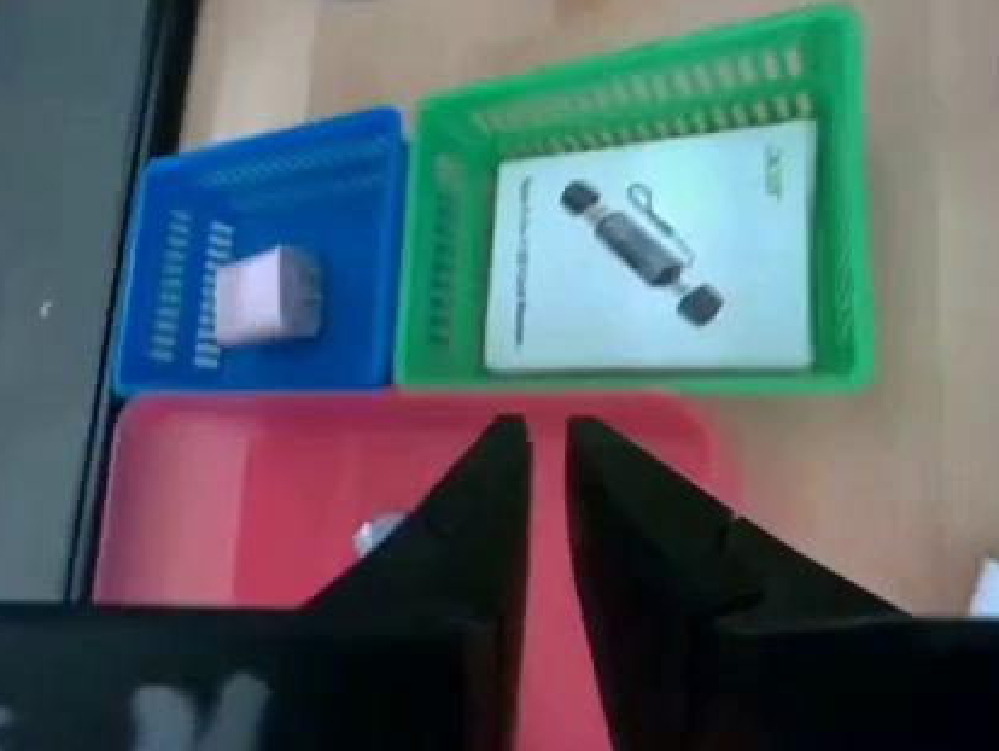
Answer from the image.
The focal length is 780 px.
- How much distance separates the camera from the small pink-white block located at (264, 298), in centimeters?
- It's 35.5 cm away.
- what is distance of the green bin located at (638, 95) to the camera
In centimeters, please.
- Maybe 27.3 cm.
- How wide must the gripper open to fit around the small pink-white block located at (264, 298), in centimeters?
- It measures about 5.2 cm.
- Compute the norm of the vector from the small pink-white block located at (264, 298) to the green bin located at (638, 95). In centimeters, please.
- Somewhere around 18.5 cm.
